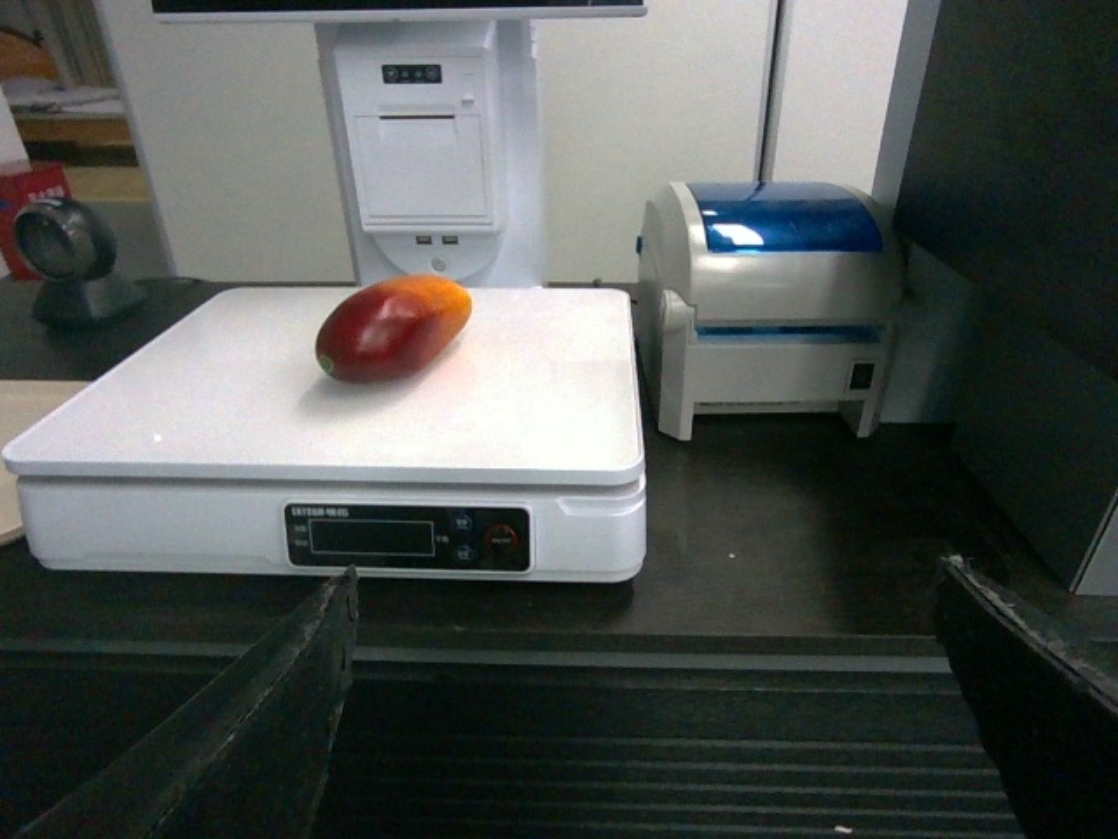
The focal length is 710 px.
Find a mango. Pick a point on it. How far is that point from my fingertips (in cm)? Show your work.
Where the fingertips would meet: pixel (633, 594), depth ≈ 10.1 cm
Mango: pixel (393, 325), depth ≈ 42.0 cm
Forward = object depth − fingertip depth = 42.0 − 10.1 = 31.9 cm
Right of the fingertips ≈ -11.4 cm
Down from the fingertips ≈ -8.8 cm
Distance = √(forward² + right² + down²) = √(31.9² + (-11.4)² + (-8.8)²) = 35.0 cm
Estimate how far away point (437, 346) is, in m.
0.451
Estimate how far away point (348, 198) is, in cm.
65.5
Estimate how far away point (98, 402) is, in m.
0.428
